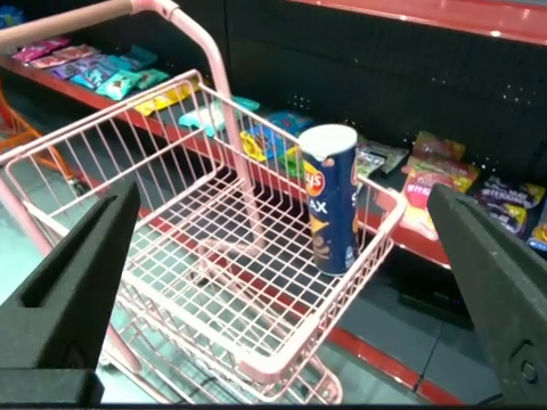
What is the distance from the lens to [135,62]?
1.250 m

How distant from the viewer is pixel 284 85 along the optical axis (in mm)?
1069

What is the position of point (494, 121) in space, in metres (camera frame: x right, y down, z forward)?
(0.478, -0.182, 0.823)

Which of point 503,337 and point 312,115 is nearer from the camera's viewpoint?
point 503,337

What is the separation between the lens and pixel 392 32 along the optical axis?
0.837 meters

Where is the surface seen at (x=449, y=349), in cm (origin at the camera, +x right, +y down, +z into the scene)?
(45.4, 37.2, 96.7)

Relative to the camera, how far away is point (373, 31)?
85.6cm

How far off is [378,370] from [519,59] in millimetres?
768

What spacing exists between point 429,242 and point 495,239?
66.8 cm

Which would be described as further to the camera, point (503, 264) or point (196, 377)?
point (196, 377)

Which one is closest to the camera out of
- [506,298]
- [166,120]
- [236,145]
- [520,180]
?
[506,298]

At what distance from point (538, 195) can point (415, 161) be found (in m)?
0.255

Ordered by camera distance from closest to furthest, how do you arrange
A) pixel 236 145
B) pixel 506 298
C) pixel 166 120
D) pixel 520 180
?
1. pixel 506 298
2. pixel 236 145
3. pixel 520 180
4. pixel 166 120

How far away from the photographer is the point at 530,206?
76.8 cm

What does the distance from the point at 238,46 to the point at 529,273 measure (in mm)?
1112

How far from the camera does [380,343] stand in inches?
38.28

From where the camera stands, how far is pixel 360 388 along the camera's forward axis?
0.997 metres

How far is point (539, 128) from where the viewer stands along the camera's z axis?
78.3 centimetres

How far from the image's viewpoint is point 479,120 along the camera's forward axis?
2.748 feet

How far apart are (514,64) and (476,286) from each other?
827mm

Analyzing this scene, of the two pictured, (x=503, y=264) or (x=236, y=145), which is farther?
(x=236, y=145)

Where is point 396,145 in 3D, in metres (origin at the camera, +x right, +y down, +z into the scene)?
(0.319, -0.156, 0.982)

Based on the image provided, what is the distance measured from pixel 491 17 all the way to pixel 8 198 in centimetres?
62.5
